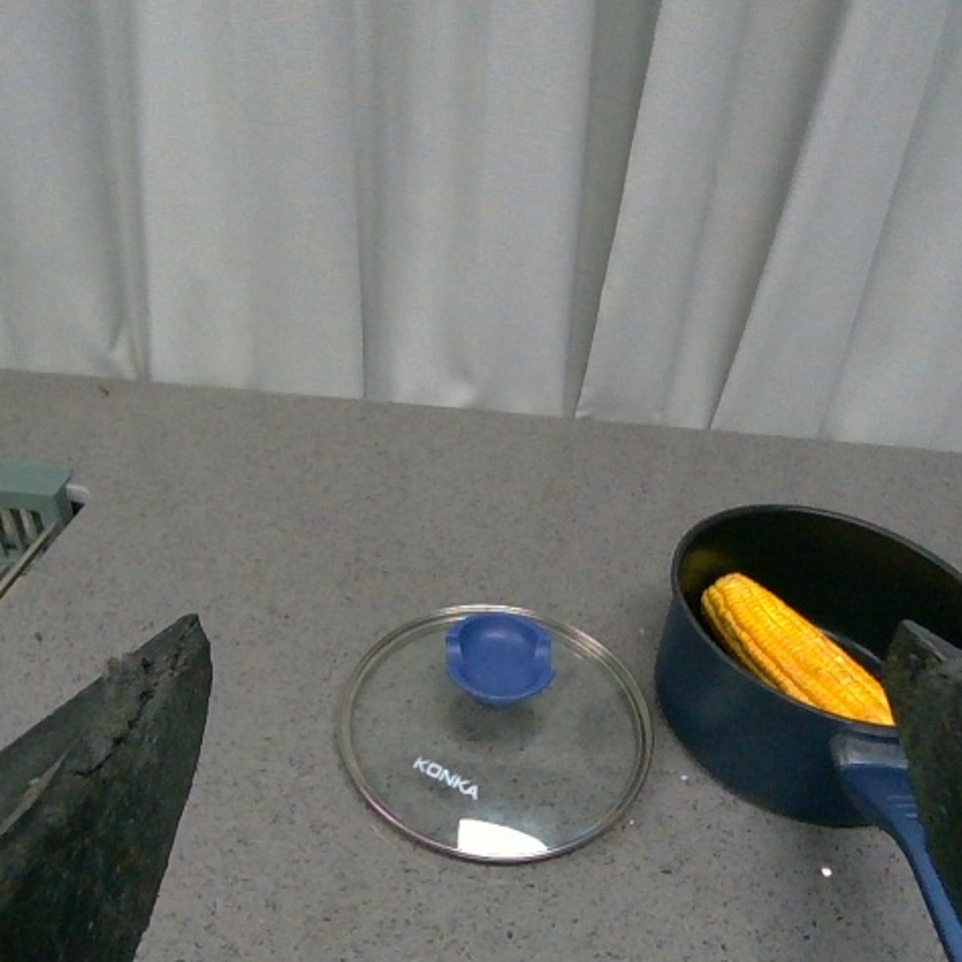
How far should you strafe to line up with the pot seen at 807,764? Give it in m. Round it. Right by 0.15 m.
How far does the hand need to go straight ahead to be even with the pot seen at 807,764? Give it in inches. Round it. 7 in.
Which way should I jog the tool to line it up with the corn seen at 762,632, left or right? Right.
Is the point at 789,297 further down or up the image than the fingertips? Up.
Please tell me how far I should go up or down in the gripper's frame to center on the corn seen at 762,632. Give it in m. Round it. Down by 0.21 m.
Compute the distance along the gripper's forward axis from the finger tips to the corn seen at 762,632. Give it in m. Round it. 0.26 m.
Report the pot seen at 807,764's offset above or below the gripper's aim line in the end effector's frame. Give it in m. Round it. Down by 0.23 m.
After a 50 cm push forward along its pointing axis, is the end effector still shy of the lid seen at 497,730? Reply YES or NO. NO.
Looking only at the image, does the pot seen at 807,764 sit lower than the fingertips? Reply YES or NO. YES.
